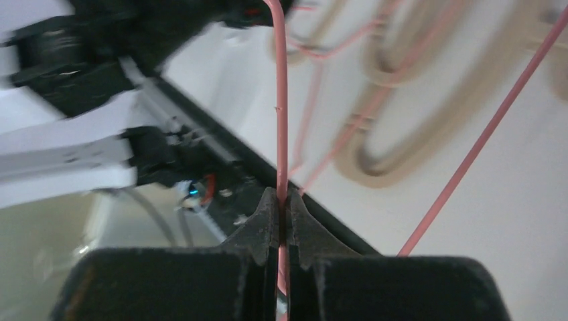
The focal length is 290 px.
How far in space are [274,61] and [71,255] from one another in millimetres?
827

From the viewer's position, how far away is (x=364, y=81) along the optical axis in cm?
36.8

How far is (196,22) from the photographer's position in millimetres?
284

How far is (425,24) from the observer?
0.327m

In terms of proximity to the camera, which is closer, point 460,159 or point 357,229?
point 460,159

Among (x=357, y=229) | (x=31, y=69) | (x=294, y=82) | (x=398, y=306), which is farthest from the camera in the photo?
(x=294, y=82)

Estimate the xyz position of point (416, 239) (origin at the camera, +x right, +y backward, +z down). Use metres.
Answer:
(0.149, -0.327, 0.090)

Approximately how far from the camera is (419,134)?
32.9 cm

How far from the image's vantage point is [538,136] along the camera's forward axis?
10.65 inches

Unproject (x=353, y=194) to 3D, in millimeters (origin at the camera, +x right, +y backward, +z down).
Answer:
(86, -373, 44)

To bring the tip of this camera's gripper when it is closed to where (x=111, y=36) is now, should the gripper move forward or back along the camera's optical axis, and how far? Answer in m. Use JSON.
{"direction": "forward", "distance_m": 0.100}

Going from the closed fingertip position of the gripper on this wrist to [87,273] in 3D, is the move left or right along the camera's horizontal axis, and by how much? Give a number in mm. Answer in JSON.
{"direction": "left", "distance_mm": 21}

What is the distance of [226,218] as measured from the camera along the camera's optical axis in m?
0.496

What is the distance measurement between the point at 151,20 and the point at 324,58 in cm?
22.9

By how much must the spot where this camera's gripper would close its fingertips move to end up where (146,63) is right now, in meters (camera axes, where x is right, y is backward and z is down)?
(-0.134, -0.128, -0.111)

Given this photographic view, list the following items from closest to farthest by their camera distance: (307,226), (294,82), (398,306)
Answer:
(398,306) → (307,226) → (294,82)

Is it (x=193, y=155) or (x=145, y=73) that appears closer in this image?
(x=145, y=73)

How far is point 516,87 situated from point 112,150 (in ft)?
1.588

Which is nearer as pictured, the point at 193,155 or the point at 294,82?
the point at 294,82

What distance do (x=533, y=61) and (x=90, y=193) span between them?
3.171 feet

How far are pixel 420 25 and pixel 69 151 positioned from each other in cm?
46.3

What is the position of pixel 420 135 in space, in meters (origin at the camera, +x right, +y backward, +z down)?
(0.153, -0.328, -0.029)

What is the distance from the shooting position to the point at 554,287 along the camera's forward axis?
260 millimetres

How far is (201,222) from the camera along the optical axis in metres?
0.536

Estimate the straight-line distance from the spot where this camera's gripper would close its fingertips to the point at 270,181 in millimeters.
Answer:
305

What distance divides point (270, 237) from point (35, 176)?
1.277ft

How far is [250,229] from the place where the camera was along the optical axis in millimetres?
89
